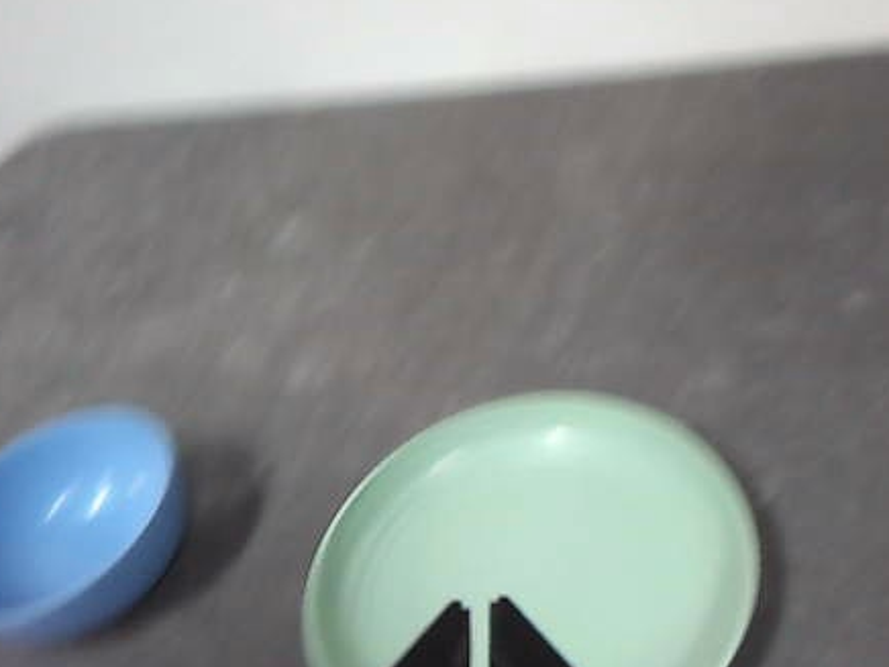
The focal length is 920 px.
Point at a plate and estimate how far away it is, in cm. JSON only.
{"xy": [578, 504], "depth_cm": 44.1}
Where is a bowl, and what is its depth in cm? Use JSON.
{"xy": [62, 529], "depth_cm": 52.2}
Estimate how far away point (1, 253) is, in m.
0.81
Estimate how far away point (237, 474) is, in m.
0.53
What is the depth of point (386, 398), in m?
0.54
